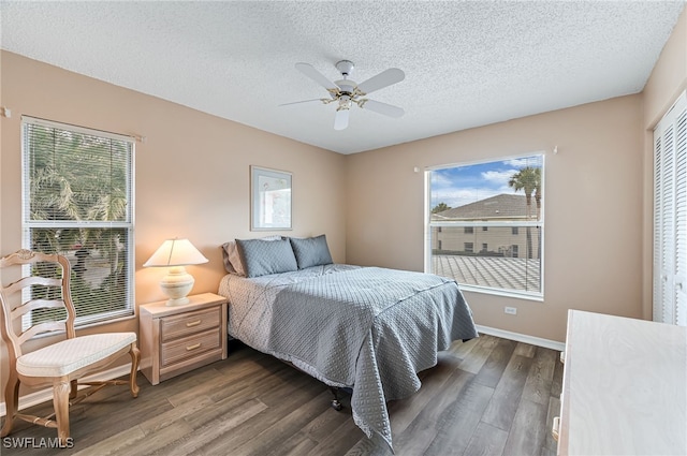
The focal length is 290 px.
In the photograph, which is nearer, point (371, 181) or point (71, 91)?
point (71, 91)

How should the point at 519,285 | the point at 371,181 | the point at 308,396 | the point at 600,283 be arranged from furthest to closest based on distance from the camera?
the point at 371,181 → the point at 519,285 → the point at 600,283 → the point at 308,396

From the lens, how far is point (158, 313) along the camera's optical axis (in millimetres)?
2430

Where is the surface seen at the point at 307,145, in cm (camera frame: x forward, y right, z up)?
(432, -53, 123)

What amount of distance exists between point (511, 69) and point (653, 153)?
5.02 ft

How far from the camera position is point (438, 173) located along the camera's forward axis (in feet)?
13.1

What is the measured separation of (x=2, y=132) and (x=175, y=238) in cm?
137

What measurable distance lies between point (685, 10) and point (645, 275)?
6.73ft

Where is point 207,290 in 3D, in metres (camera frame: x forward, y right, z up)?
(3.20, -1.50, -0.69)

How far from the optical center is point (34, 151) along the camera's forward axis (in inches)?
86.2

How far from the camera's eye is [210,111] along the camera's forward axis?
10.3 ft

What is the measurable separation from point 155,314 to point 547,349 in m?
3.81

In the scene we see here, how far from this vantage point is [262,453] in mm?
1685

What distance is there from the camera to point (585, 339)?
3.87 feet

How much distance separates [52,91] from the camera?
2.25 meters

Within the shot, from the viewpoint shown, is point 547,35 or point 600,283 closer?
point 547,35

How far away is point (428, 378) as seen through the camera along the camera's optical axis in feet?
8.26

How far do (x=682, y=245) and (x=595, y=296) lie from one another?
115cm

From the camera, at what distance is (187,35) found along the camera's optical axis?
188 centimetres

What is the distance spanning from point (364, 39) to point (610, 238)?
115 inches

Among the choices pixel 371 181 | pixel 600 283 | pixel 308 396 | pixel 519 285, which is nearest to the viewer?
pixel 308 396

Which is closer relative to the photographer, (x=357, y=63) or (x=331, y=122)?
(x=357, y=63)

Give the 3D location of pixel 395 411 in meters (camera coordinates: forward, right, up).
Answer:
(2.06, 0.37, -1.30)
